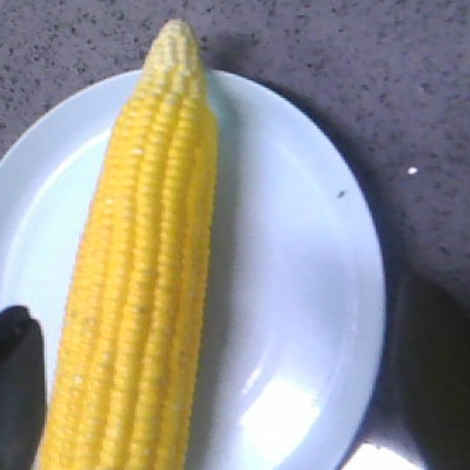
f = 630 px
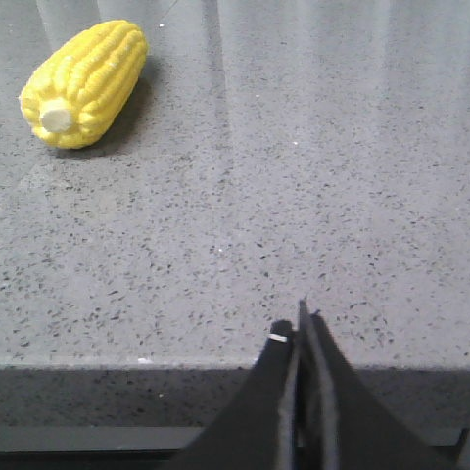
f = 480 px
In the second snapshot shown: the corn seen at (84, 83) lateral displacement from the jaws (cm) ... left by 11.8
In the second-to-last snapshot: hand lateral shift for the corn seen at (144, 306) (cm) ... left by 2.5
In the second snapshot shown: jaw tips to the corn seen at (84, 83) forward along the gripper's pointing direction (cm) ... 17.8
